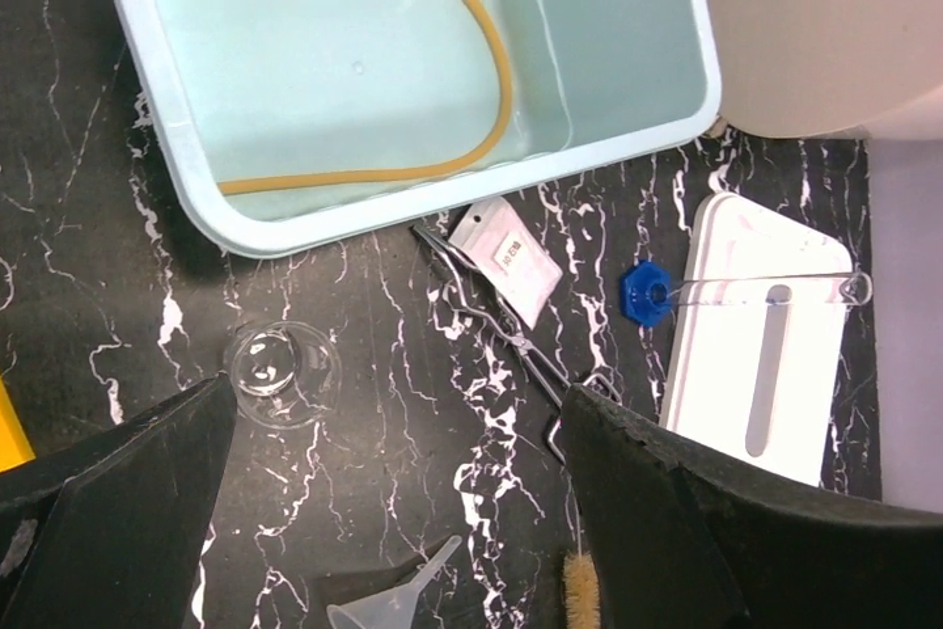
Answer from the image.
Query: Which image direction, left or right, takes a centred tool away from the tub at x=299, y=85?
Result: Right.
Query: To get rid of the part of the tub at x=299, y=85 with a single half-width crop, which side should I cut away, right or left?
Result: Left.
